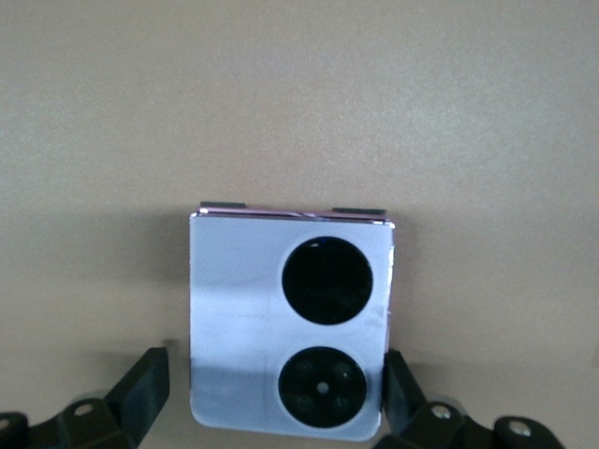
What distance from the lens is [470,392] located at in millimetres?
145

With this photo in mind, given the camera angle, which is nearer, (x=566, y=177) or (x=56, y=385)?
(x=566, y=177)

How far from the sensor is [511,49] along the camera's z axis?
0.132m

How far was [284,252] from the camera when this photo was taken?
4.99 inches

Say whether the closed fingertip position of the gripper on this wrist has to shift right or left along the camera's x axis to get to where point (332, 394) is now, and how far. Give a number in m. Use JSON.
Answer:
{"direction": "right", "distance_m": 0.022}

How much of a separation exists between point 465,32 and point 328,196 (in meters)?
0.079

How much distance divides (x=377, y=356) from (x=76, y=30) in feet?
0.576

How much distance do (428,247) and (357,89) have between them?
6.7cm

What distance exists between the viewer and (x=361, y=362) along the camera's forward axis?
12.9cm

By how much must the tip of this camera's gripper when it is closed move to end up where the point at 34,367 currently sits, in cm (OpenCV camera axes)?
(-11.2, 0.5, 0.0)

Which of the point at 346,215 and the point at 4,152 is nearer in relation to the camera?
the point at 346,215

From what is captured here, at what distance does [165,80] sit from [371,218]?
0.099 metres

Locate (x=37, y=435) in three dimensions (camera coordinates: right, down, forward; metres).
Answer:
(-0.074, 0.059, 0.101)

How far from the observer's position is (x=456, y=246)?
14.0 cm

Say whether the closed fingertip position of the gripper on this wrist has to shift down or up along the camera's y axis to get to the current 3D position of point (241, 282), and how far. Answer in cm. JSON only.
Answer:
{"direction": "up", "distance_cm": 4.0}

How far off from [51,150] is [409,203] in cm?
15.1

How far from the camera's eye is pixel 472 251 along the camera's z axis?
14.0 cm

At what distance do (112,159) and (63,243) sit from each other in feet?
0.144

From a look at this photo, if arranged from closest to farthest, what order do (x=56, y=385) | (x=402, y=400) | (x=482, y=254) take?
(x=402, y=400) → (x=482, y=254) → (x=56, y=385)

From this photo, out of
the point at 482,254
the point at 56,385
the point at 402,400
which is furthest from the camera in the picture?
the point at 56,385

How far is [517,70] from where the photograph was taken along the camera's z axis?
132 mm

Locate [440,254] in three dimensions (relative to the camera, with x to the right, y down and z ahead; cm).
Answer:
(5.4, 1.1, 14.1)

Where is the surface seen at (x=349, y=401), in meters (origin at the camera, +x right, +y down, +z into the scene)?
(0.017, 0.063, 0.130)

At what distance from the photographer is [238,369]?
13.3 cm

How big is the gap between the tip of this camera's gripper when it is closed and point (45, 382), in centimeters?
10.7

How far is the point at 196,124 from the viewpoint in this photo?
0.479 ft

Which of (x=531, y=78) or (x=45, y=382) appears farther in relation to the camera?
(x=45, y=382)
